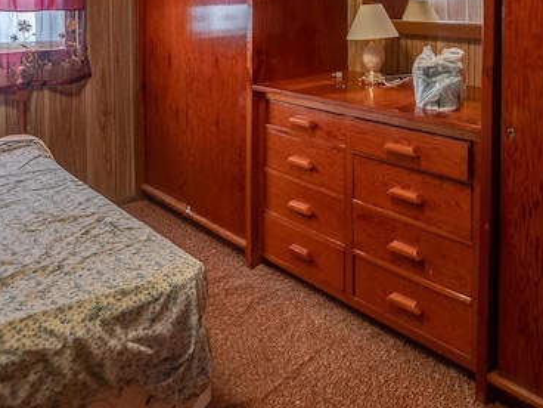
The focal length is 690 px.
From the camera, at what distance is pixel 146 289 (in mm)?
1634

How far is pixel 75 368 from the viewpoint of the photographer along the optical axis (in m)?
1.48

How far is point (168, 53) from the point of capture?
11.9 feet

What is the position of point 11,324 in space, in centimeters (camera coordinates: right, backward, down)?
(-52, -147, 24)

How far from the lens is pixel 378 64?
2811 mm

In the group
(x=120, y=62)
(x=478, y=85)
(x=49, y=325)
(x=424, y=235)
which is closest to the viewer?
(x=49, y=325)

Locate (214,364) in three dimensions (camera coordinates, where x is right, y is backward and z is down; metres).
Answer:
(-0.18, -2.30, 0.52)

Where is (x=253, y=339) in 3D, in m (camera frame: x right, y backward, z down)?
(-0.06, -2.47, 0.48)

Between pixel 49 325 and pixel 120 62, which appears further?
pixel 120 62

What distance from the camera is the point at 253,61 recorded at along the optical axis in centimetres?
288

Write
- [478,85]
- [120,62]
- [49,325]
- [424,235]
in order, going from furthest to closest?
[120,62] → [478,85] → [424,235] → [49,325]

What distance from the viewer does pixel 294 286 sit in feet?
9.49

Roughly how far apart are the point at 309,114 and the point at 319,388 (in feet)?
3.40

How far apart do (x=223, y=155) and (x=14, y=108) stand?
1.10 meters

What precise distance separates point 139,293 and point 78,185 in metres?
0.99

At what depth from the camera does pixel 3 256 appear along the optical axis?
1.85 m

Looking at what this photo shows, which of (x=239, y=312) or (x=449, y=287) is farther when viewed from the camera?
(x=239, y=312)

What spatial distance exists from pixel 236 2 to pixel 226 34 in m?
0.17

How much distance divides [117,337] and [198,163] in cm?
200

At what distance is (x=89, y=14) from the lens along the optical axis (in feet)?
12.2

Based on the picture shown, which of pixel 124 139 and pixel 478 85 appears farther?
pixel 124 139

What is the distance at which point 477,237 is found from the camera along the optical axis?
1.97m

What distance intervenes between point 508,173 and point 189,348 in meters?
0.94
